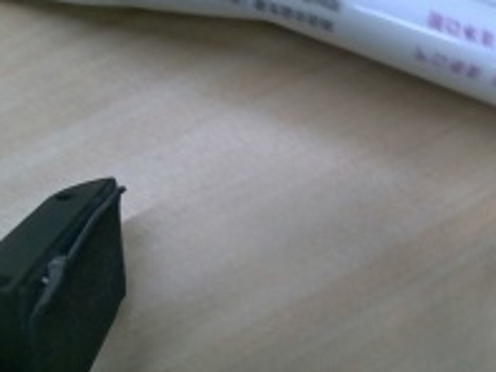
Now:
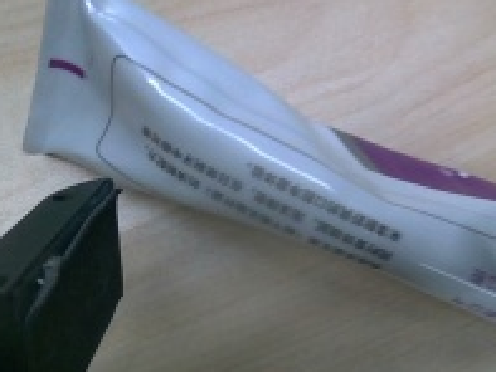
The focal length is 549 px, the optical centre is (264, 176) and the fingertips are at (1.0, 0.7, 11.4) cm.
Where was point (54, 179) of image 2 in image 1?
[1, 24]
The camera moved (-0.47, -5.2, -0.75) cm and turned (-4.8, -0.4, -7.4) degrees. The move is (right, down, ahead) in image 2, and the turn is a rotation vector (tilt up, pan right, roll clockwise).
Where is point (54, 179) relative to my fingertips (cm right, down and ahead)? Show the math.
Same point in image 1: (1, 24)
Lens distortion: small
Corrected for the turn = (1, 24) rotated by (4.8, 0.4, 7.4) degrees = (23, -60)
Shift in y = -60 - 179 = -239 px
Pixels from centre = -60 - 176 = -236 px
Depth = (focal length * move down - pixels from centre * move ahead) / shift = (549 * (-5.2) - (-236) * (-0.75)) / (-239) = (-2854.8 - 177) / (-239) = -3031.8 / (-239) = 12.7 cm
Right of the camera = (x - centre x) * depth / focal length = (54 - 264) * 12.7 / 549 = -4.9 cm
Down from the camera = (y - centre y) * depth / focal length = (179 - 176) * 12.7 / 549 = 0.1 cm
Offset = (right, down, depth) - fingertips = (-4.9, 0.1, 12.7) - (1.0, 0.7, 11.4) = (-5.9, -0.6, 1.3) cm
Is that point where the fingertips would close? no
